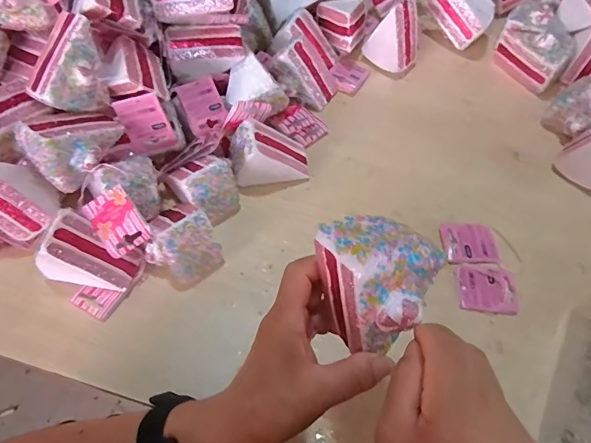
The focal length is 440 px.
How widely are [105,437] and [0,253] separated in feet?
0.76

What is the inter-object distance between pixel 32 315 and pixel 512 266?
49.3 centimetres

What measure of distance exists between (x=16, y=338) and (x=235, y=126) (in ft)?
1.00

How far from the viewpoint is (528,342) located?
1.447ft

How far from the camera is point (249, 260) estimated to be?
1.496 feet

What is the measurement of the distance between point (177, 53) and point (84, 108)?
0.12 meters

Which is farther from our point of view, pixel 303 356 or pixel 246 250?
pixel 246 250

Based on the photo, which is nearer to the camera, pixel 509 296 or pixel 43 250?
pixel 43 250

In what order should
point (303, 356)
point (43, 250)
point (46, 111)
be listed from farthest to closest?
point (46, 111), point (43, 250), point (303, 356)

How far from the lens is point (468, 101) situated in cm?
60.5

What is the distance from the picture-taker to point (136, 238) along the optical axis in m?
0.41

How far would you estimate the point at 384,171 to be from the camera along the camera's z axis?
21.28 inches

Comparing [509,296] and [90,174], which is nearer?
[90,174]

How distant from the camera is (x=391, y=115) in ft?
1.91

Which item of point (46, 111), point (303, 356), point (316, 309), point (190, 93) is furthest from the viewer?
point (190, 93)

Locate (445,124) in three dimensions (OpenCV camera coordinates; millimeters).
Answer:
(197, -126, 582)

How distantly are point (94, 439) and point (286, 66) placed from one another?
0.43 meters

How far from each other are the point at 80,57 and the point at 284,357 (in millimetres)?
326

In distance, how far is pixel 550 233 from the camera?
0.50 m

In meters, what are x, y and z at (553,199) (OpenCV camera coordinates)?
(0.304, -0.026, 0.527)

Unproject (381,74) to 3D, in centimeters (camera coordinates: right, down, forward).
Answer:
(12.0, -20.4, 61.3)

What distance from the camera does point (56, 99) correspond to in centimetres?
39.4

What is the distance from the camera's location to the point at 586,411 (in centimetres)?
41.3
